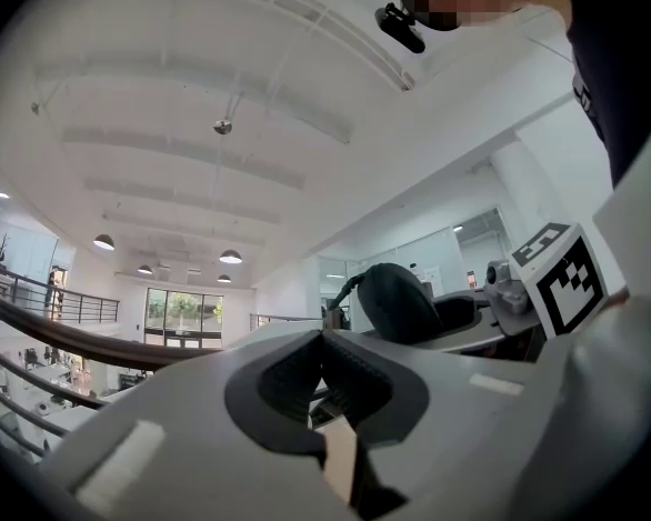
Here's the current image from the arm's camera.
Need depth of the spot at pixel column 199, row 333 from the camera.

about 575 cm

Need depth of the spot at pixel column 254, row 160 from the camera.

about 283 cm

Need depth of the spot at pixel column 311, row 242 from the camera.

about 315 cm

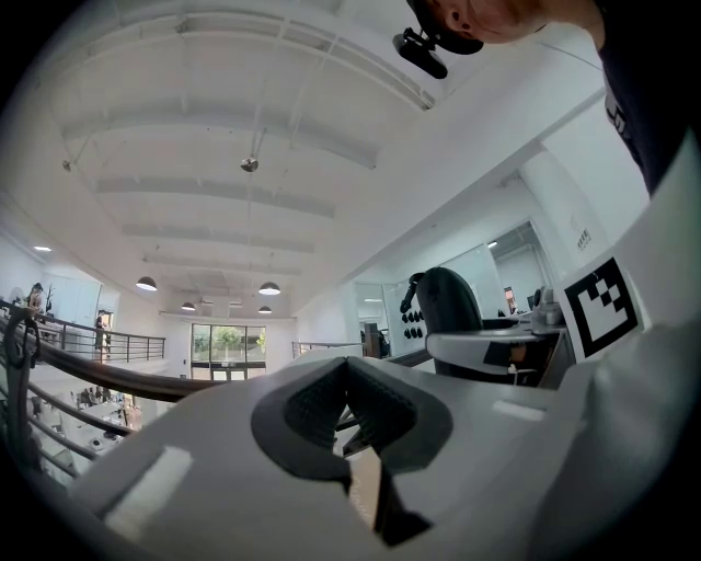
Need depth of the spot at pixel column 478, row 185 from the camera.

about 118 cm

Need depth of the spot at pixel column 392, row 335 from the camera.

about 442 cm

Need depth of the spot at pixel column 489, row 236 from the camera.

about 264 cm

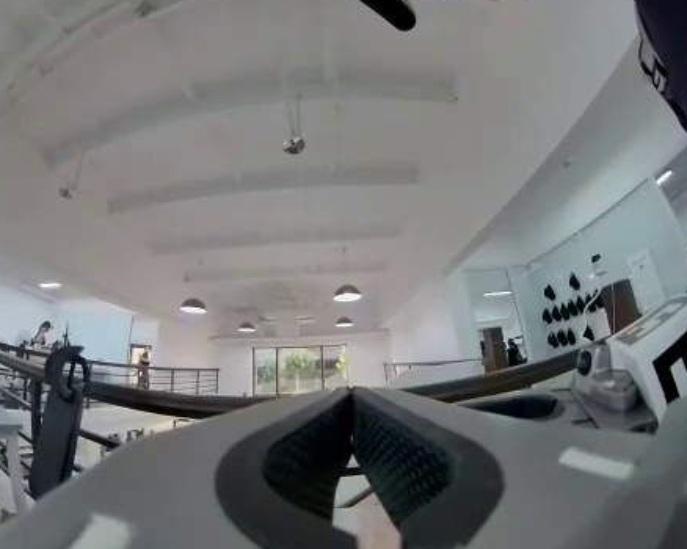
Need depth of the spot at pixel column 353, row 270 from the camera.

about 627 cm

Need depth of the spot at pixel column 232, row 359 from the camera.

about 694 cm

Need depth of the spot at pixel column 452, row 129 from the camera.

about 248 cm

